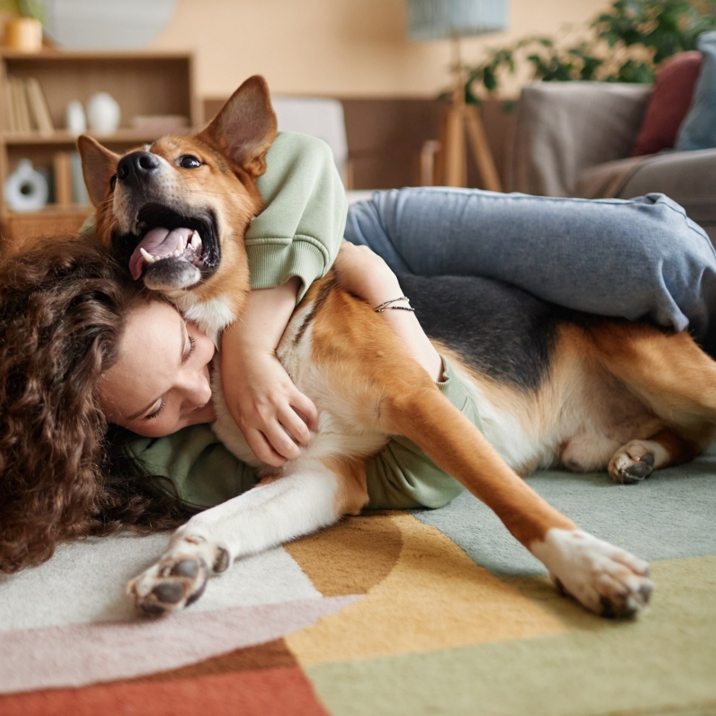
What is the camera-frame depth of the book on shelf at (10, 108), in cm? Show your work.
Edge pixels: (6, 78), (12, 133)
Physical span across the line of sight: about 38.5 cm
Apparent span = sqrt((12 - 6)^2 + (133 - 78)^2) = 55 px
Focal length: about 730 px
Distance = focal length * physical span / apparent span = 730 * 38.5 / 55 = 511.0 cm
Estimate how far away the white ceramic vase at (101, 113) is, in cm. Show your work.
Edge pixels: (103, 92), (103, 134)
Physical span across the line of sight: about 29.7 cm
Apparent span = 134 - 92 = 42 px
Distance = focal length * physical span / apparent span = 730 * 29.7 / 42 = 516.2 cm
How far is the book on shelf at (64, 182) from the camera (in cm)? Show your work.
Edge pixels: (60, 151), (63, 207)
Physical span across the line of sight: about 39.2 cm
Apparent span = sqrt((63 - 60)^2 + (207 - 151)^2) = 56 px
Distance = focal length * physical span / apparent span = 730 * 39.2 / 56 = 511.0 cm
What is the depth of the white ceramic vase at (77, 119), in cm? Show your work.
Edge pixels: (74, 100), (77, 135)
Physical span across the line of sight: about 25.0 cm
Apparent span = sqrt((77 - 74)^2 + (135 - 100)^2) = 35 px
Distance = focal length * physical span / apparent span = 730 * 25.0 / 35 = 521.4 cm
